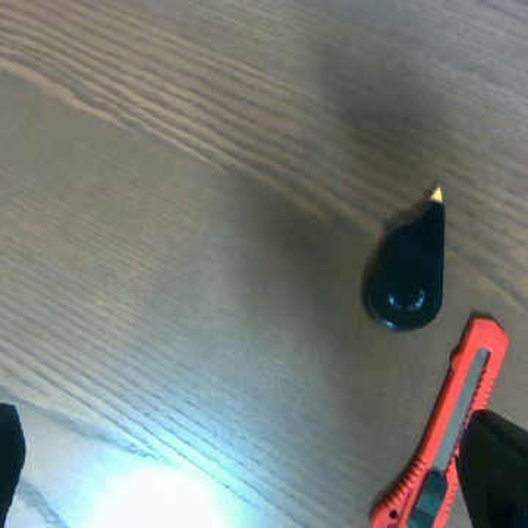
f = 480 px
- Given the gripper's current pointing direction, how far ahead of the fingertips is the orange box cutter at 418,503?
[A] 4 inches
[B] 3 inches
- A
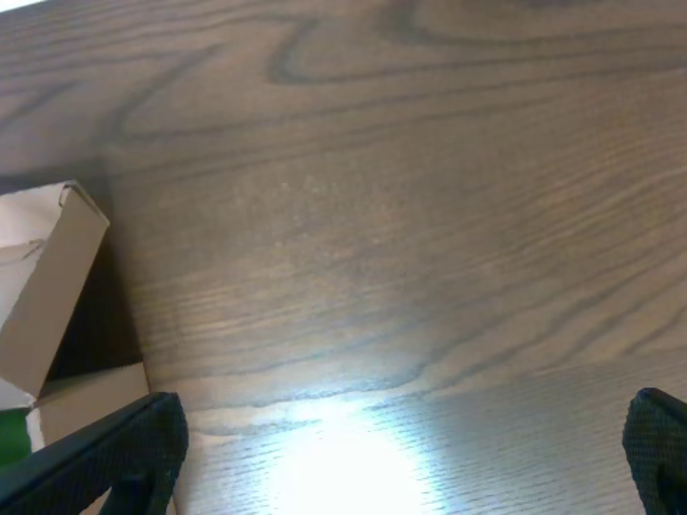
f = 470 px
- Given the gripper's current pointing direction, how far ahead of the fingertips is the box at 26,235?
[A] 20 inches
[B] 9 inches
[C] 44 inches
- B
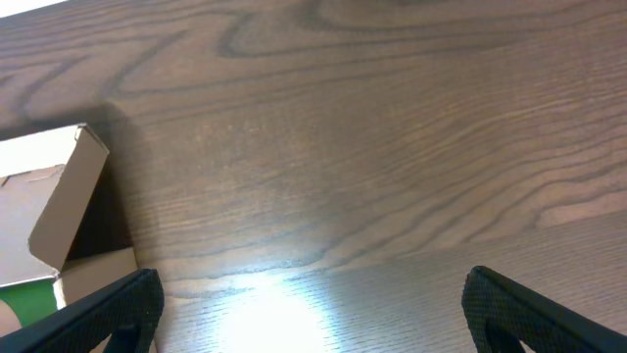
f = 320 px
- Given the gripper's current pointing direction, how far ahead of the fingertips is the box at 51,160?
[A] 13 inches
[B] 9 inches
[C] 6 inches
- B
